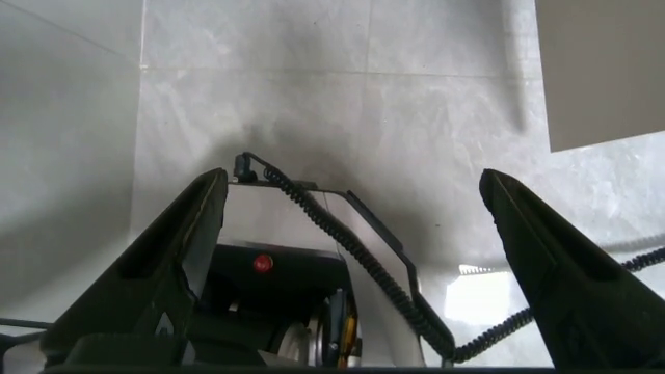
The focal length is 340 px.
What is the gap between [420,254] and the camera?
70.4 centimetres

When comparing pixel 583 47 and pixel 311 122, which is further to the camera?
pixel 311 122

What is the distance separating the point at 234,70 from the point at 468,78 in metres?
0.513

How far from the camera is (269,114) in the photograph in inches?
30.52

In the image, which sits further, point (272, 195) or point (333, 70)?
point (333, 70)

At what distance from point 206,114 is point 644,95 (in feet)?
2.531

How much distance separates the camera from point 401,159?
2.334 ft

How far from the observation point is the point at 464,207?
0.685 meters

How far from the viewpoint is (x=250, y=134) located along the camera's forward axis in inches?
30.91

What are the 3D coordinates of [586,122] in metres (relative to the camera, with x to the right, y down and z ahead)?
(0.324, -0.084, 0.434)

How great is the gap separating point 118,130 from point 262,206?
0.523 m

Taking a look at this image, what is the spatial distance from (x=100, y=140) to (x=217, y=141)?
9.90 inches

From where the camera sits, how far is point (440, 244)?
0.696 m

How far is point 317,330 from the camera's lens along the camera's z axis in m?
0.466

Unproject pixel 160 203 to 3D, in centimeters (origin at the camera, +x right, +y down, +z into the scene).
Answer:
(-42.1, 3.8, 84.4)

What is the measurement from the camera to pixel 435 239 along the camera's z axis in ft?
2.288

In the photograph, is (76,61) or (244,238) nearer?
(244,238)

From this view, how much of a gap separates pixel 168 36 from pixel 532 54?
0.808m

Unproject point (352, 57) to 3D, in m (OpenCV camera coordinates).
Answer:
(0.046, -0.280, 0.735)

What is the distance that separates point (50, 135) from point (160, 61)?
30.2cm

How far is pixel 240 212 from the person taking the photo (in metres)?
0.513
